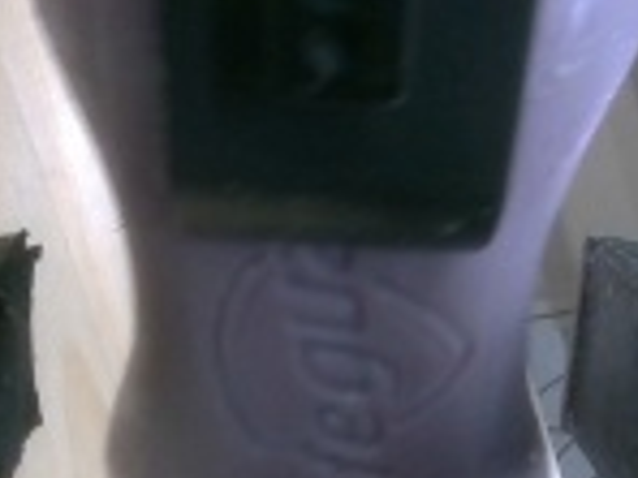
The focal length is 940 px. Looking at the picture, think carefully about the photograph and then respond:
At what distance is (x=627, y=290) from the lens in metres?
0.088

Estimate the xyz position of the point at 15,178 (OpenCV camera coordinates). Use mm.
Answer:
(-80, -16, 240)

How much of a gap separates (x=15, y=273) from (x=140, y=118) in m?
0.027

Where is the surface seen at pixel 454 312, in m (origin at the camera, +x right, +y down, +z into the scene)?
(0.012, 0.006, 0.085)

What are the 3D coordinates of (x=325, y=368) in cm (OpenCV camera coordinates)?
(0.0, 1.3, 9.4)

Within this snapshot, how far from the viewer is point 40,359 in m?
0.235

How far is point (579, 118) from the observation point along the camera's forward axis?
0.229 feet

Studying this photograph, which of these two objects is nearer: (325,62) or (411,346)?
(325,62)

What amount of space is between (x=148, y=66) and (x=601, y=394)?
0.176 ft

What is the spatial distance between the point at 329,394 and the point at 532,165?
3.6 centimetres

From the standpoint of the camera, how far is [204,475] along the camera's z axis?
0.330ft

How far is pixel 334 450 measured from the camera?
3.86 inches

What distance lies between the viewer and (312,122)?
0.062 m

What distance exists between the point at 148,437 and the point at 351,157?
0.050 metres

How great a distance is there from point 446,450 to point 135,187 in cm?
4.2

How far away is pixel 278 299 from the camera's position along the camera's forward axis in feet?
0.297

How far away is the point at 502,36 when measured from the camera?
49 mm

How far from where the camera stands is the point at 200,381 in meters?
0.096
